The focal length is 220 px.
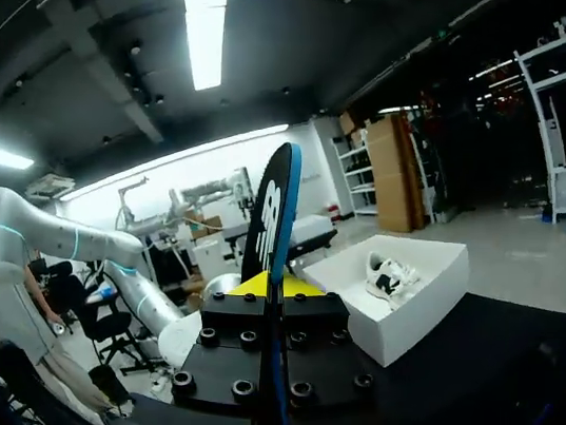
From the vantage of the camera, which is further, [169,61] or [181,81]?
[181,81]

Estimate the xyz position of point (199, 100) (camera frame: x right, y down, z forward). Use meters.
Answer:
(-1.655, -2.193, 3.811)

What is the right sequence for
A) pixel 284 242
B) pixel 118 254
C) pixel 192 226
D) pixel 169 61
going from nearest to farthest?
pixel 284 242 < pixel 118 254 < pixel 169 61 < pixel 192 226

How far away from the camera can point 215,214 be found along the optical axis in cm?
424.8

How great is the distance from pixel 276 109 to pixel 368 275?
190.54 inches

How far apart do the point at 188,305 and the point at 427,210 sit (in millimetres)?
3475

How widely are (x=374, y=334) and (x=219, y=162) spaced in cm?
459.4

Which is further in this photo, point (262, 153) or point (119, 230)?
point (262, 153)

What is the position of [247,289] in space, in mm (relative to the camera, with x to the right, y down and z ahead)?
(-16, 35, 97)

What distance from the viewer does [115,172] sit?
3.90 meters

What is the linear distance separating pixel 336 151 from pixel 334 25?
9.671 feet

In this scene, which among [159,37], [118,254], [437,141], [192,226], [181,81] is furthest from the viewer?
[192,226]

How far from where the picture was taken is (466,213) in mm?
2533

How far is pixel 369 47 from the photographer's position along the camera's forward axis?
2.76 m

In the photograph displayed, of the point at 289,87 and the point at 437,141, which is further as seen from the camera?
the point at 289,87

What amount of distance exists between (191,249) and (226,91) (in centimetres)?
324.6

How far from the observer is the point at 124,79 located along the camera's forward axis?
1929mm

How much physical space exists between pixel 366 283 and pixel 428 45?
3.61 meters

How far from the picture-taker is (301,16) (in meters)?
2.17

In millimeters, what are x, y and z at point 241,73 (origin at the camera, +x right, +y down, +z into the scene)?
(-728, -2467, 3378)

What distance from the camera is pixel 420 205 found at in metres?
2.90

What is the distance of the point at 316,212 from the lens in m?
4.95

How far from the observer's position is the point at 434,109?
2.57 meters
